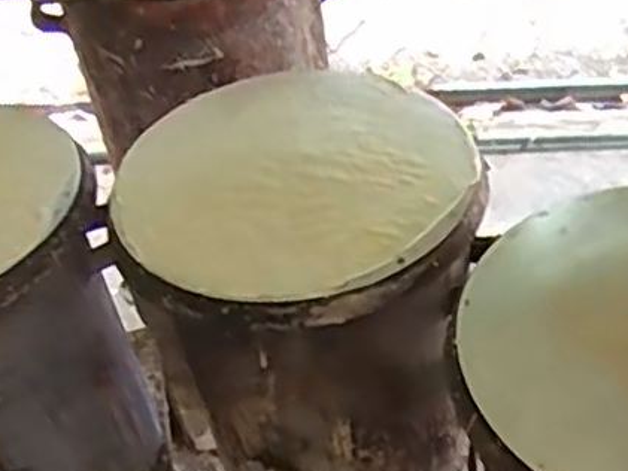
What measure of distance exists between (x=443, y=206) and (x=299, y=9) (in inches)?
19.76

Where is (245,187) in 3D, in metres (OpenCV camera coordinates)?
(-0.071, -0.050, 0.955)

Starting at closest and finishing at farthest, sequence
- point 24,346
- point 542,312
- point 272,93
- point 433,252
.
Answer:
1. point 542,312
2. point 433,252
3. point 24,346
4. point 272,93

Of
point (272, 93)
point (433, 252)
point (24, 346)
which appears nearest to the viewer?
point (433, 252)

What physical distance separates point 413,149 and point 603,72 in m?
2.006

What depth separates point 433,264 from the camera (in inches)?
35.00

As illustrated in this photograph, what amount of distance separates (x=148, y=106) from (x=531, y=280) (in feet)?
2.330

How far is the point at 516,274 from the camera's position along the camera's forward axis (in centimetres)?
83.3

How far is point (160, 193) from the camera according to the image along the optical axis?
99.8 cm

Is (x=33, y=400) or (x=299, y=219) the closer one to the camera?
(x=299, y=219)

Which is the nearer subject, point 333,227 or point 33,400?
point 333,227

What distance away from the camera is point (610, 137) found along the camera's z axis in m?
2.375

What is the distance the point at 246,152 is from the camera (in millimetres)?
996

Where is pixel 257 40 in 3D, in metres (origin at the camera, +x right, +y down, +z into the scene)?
(-0.074, -0.261, 1.240)

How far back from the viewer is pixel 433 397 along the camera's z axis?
41.33 inches

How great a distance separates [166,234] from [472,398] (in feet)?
1.199

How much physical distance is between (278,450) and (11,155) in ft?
1.525

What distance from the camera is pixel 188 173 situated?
1003 millimetres

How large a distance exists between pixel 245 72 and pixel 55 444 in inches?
21.72

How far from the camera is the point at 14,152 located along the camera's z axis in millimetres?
1071

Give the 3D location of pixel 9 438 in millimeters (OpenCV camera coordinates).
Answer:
(-373, 251, 1116)

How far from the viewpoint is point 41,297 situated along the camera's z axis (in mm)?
951

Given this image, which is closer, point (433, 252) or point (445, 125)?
point (433, 252)
